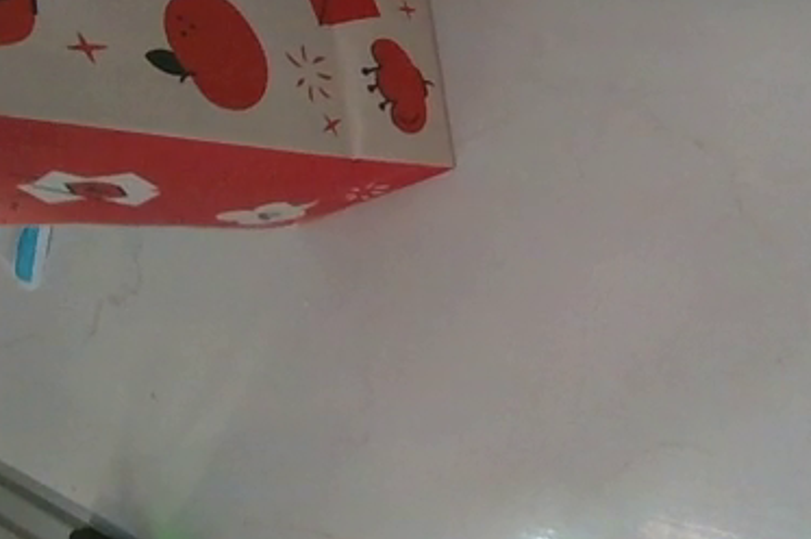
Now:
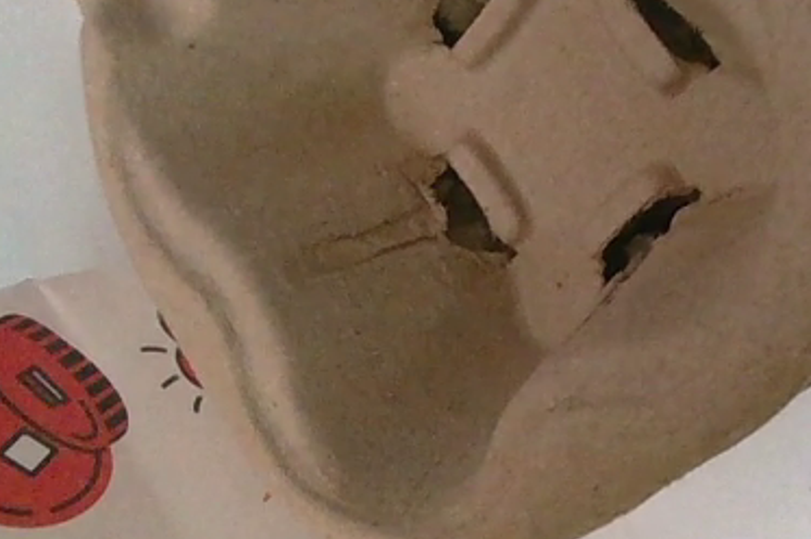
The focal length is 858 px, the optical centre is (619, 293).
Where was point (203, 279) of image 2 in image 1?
out of view
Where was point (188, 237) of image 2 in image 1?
out of view
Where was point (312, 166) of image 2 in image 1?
out of view
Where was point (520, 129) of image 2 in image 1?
out of view
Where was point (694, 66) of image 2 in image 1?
out of view
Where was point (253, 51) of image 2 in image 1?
out of view
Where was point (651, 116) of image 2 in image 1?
out of view
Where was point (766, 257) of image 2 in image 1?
out of view
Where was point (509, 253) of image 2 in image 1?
out of view
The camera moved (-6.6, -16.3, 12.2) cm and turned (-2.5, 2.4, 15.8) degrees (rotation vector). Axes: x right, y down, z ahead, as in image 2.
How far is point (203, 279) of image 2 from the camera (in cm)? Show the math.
Match in image 1: out of view, so can't triangulate
Depth ≈ 12.1 cm
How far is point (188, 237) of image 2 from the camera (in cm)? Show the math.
Match in image 1: out of view, so can't triangulate
Depth ≈ 12.2 cm
